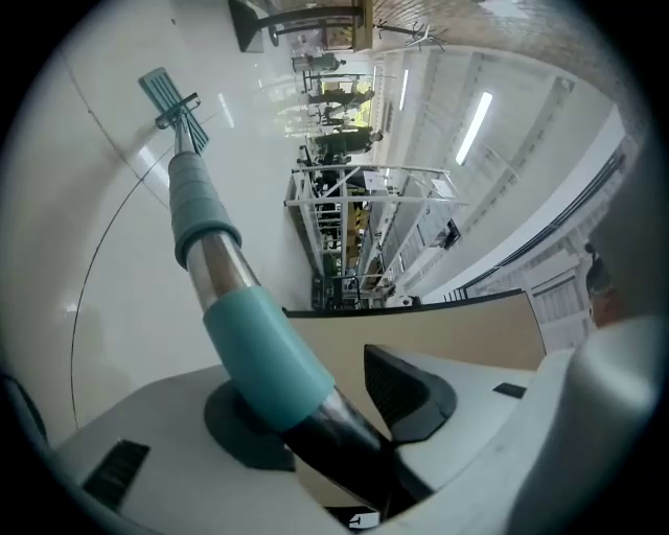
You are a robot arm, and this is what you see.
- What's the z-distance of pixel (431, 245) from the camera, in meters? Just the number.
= 2.04
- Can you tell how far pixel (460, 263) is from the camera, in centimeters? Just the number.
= 232
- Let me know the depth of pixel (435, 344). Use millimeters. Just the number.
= 578
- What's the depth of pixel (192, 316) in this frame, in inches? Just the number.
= 16
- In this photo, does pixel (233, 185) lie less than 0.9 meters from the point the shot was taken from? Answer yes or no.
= Yes
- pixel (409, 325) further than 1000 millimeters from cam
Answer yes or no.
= No
